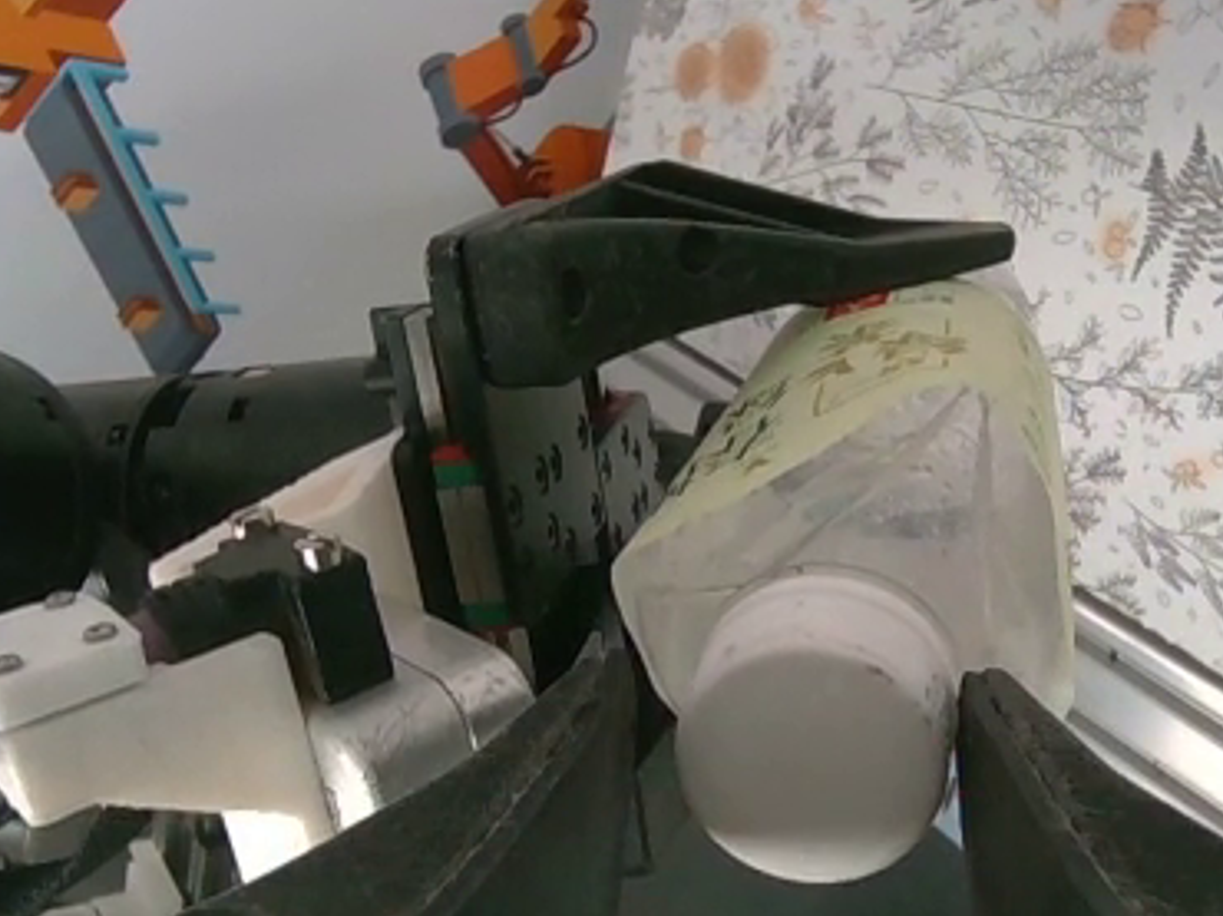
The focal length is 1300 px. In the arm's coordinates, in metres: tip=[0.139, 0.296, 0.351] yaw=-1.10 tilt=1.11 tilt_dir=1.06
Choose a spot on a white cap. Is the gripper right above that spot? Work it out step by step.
White cap: pixel (801, 762)
Going straight down, the gripper lands at: (791, 687)
Error right in the picture ~ 0.009 m
Error up in the picture ~ -0.007 m
Picture right, in the arm's axes = (cos(yaw), sin(yaw)) = (cos(-1.10), sin(-1.10)) = (0.454, -0.891)
Picture up, in the arm's axes = (-sin(yaw), cos(yaw)) = (0.891, 0.454)
Move = error right * picture right + error up * picture up = 0.009 * (0.454, -0.891) + (-0.007) * (0.891, 0.454) = (-0.002, -0.011) m
Target = tip + move = (0.139, 0.296) + (-0.002, -0.011) = (0.137, 0.285) m
Length of the move = sqrt((-0.002)**2 + (-0.011)**2) = 0.011 m
Lined up (within 0.02 m)? 0.011 < 0.02, so yes
